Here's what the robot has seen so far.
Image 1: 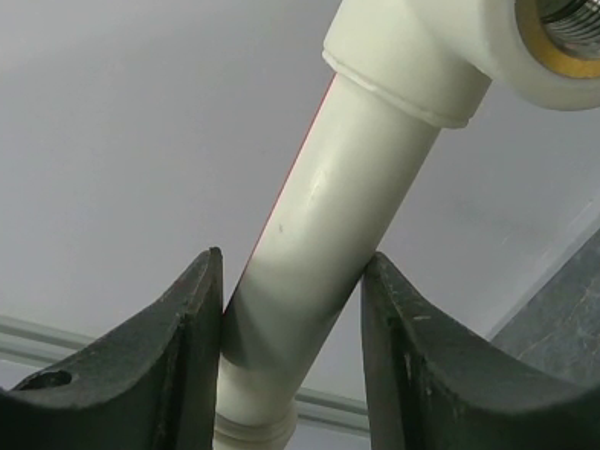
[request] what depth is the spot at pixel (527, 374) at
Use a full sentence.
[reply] From the look of it, the spot at pixel (527, 374) is 7.6cm from the camera.
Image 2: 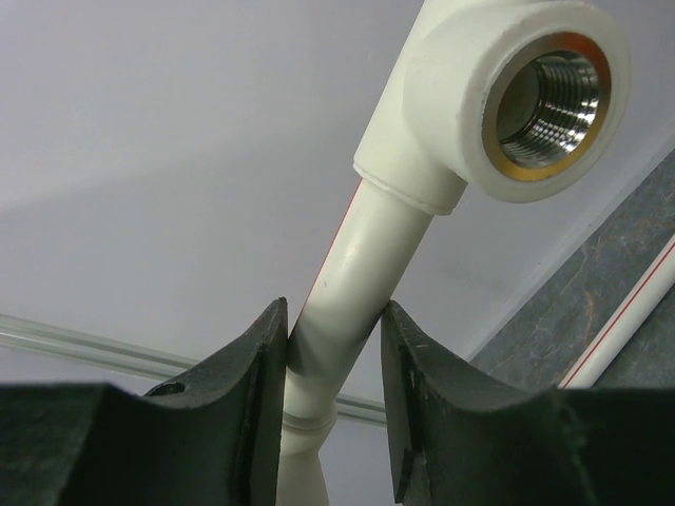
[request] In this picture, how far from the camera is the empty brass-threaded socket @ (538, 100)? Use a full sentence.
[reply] From where the picture was taken, the empty brass-threaded socket @ (538, 100) is about 9.6cm away.
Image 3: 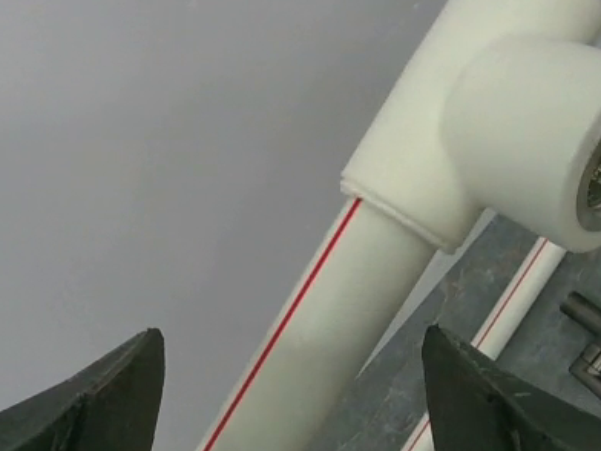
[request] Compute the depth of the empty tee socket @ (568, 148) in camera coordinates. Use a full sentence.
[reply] The photo places the empty tee socket @ (568, 148) at a depth of 10.8cm.
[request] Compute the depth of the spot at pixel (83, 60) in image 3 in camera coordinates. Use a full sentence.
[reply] The spot at pixel (83, 60) in image 3 appears at a camera distance of 39.2cm.
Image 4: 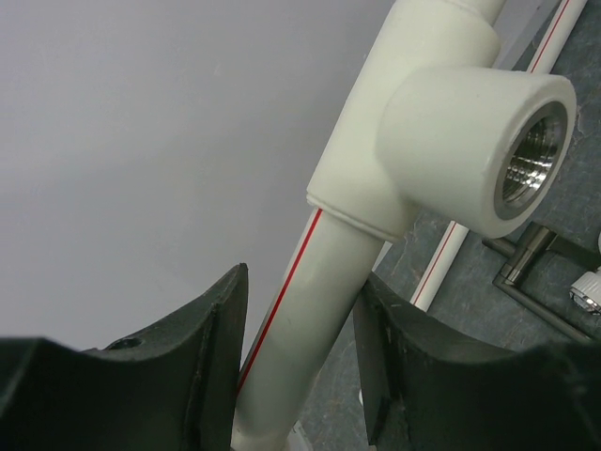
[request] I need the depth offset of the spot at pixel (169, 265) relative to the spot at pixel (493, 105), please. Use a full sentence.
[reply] In this image, the spot at pixel (169, 265) is behind the spot at pixel (493, 105) by roughly 37.7cm.
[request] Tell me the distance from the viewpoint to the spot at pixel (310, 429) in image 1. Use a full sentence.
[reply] The camera depth at the spot at pixel (310, 429) in image 1 is 72.7cm.
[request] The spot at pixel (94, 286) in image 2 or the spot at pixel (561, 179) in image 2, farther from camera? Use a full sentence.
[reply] Comparing the spot at pixel (561, 179) in image 2 and the spot at pixel (94, 286) in image 2, the more distant object is the spot at pixel (94, 286) in image 2.
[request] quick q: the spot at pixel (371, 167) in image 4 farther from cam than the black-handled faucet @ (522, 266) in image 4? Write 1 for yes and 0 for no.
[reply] 0
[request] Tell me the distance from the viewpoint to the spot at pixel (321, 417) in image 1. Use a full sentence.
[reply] The spot at pixel (321, 417) in image 1 appears at a camera distance of 72.8cm.
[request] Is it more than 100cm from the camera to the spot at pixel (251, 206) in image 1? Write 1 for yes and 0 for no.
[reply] 0
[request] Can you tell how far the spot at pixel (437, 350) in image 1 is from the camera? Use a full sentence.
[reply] From where the picture was taken, the spot at pixel (437, 350) in image 1 is about 8.6cm away.
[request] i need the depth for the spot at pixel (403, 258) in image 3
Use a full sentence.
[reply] Relative to the camera, the spot at pixel (403, 258) in image 3 sits at a depth of 13.8cm.
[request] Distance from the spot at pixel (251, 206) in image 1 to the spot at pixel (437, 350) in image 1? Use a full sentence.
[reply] In the real scene, the spot at pixel (437, 350) in image 1 and the spot at pixel (251, 206) in image 1 are separated by 47.3cm, point to point.
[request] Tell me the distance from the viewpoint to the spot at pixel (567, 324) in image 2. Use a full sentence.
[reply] The depth of the spot at pixel (567, 324) in image 2 is 50.5cm.
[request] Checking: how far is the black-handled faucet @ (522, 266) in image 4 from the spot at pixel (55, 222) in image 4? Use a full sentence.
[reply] The direct distance between the black-handled faucet @ (522, 266) in image 4 and the spot at pixel (55, 222) in image 4 works out to 49.8cm.
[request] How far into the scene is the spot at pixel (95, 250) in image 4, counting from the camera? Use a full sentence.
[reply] The spot at pixel (95, 250) in image 4 lies at roughly 39.9cm from the camera.
